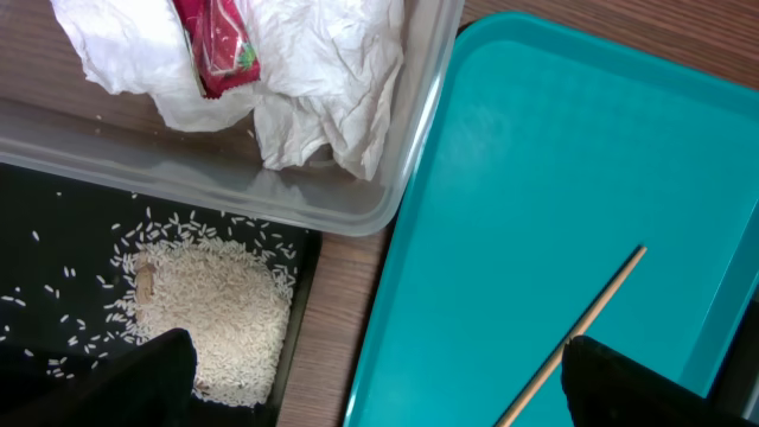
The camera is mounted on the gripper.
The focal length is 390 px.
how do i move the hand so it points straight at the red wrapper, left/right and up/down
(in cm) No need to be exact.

left: 9 centimetres / up: 6 centimetres

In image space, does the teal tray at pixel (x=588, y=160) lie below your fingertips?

no

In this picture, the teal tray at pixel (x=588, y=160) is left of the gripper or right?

right

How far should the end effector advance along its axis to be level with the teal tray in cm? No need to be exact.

21 centimetres

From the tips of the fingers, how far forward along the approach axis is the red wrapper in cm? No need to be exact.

16 centimetres

